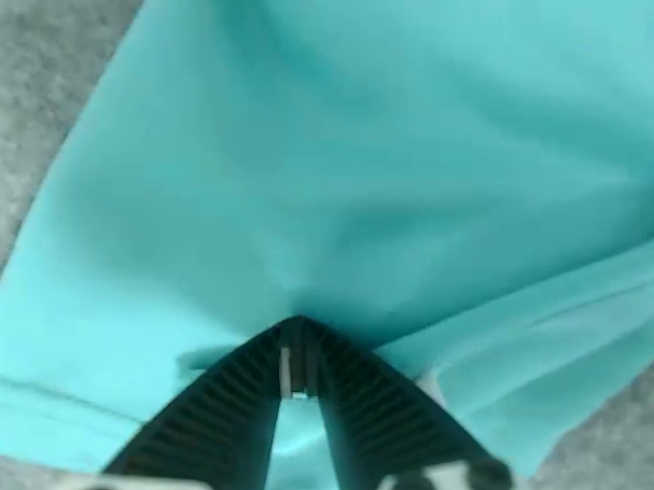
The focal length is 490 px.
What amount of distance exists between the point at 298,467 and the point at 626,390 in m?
0.10

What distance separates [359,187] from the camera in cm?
11.6

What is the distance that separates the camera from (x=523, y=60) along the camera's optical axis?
103 mm

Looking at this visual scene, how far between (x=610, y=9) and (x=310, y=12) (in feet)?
0.20

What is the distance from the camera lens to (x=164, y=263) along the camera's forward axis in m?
0.12

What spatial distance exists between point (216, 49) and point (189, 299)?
2.44 inches

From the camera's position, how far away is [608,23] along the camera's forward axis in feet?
0.33

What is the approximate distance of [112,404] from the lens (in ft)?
0.47

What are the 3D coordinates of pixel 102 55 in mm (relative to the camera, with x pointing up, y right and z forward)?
(41, -48, 106)

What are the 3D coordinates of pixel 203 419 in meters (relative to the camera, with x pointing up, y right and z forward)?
(-0.033, -0.024, 0.093)

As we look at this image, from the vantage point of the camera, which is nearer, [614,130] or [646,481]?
[614,130]

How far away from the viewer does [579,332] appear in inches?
4.85

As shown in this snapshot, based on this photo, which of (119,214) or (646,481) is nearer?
(119,214)

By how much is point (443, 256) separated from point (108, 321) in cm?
8.9

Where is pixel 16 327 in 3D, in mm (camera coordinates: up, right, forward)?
(-22, -84, 133)

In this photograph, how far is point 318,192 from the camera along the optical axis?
116 millimetres

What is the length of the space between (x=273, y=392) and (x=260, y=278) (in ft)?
0.10

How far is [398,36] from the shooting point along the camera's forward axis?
0.334ft

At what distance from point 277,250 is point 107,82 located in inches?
2.10

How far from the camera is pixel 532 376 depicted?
126mm
